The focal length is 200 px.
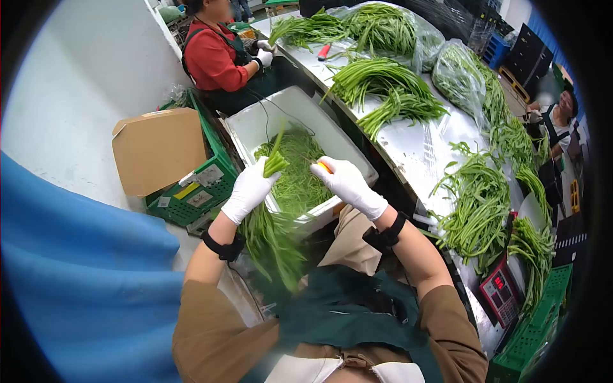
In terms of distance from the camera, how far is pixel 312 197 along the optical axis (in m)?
1.02

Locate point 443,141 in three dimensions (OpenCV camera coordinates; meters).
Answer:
(0.518, -0.168, 0.529)

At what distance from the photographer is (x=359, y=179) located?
379 millimetres

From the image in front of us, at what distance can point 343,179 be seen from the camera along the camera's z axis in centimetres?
37.1

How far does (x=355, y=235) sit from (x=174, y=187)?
65.7 centimetres

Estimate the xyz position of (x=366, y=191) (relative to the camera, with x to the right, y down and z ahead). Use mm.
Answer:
(135, 5, 359)

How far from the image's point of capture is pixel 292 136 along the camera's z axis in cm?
120.0

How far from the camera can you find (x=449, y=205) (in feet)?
1.49

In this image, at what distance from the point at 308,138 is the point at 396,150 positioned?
690 mm

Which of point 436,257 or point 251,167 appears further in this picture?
point 251,167

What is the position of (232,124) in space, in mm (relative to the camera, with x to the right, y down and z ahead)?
(-318, -325, 911)

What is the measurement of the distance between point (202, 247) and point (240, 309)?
2.544ft

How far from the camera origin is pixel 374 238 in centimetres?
38.3

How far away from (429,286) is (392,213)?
0.536ft

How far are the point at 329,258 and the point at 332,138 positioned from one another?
0.56 m

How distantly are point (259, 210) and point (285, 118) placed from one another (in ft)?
2.66

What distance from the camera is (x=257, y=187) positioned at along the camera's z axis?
38.8 centimetres

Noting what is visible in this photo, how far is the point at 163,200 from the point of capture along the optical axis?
64.8cm

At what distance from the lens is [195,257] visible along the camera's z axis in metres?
0.35
